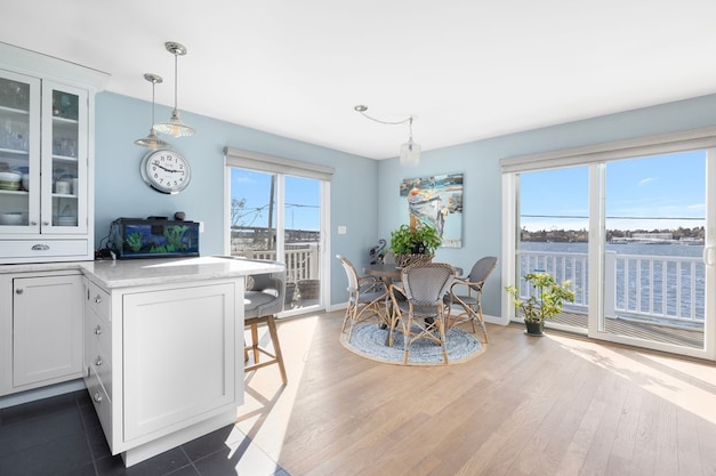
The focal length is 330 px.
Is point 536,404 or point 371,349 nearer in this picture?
point 536,404

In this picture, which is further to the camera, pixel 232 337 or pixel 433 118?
pixel 433 118

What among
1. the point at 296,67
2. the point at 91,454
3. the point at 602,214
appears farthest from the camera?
the point at 602,214

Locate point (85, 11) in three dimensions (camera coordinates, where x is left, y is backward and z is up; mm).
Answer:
(1551, -1860, 1286)

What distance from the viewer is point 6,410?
2106mm

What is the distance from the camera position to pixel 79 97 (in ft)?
8.01

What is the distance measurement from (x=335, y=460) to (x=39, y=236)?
2.48 m

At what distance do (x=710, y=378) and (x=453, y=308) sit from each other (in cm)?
249

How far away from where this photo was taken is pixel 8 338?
2.06 m

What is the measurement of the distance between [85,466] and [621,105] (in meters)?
4.81

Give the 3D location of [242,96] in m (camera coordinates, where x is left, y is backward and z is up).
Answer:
(1.06, -2.99, 1.30)

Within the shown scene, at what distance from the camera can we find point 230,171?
3775mm

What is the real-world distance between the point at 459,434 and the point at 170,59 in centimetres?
312

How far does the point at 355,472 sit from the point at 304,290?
3206 millimetres

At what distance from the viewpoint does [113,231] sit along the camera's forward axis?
108 inches

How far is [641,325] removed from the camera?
3.63m

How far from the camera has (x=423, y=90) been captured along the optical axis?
2838 mm

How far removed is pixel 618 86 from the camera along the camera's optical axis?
8.99 feet

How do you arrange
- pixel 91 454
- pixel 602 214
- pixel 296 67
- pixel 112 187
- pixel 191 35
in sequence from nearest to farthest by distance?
pixel 91 454 < pixel 191 35 < pixel 296 67 < pixel 112 187 < pixel 602 214

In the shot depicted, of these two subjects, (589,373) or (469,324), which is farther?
(469,324)

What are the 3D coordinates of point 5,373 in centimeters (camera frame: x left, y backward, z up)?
(222, -206, -85)

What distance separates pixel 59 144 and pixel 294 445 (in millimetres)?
2649

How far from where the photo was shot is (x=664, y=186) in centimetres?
329
